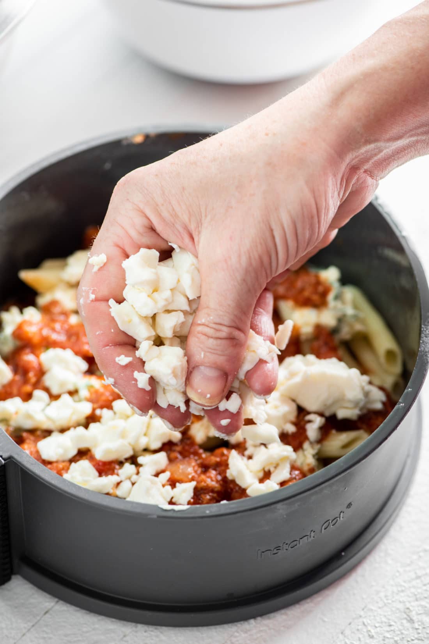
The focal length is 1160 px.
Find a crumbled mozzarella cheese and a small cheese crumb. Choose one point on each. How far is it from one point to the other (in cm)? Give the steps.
Crumbled mozzarella cheese: at (328, 386), depth ≈ 48.4 cm
Small cheese crumb: at (260, 433), depth ≈ 46.1 cm
Difference across the image ≈ 3.4 cm
Depth difference = 48.4 - 46.1 = 2.3 cm
Straight-line distance = sqrt(difference across the image^2 + depth difference^2) = sqrt(3.4^2 + 2.3^2) = 4.1 cm
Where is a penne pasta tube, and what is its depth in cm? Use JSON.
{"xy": [378, 333], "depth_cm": 52.9}
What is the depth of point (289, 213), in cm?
39.9
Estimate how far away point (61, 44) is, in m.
0.695
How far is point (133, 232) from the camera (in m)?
0.434
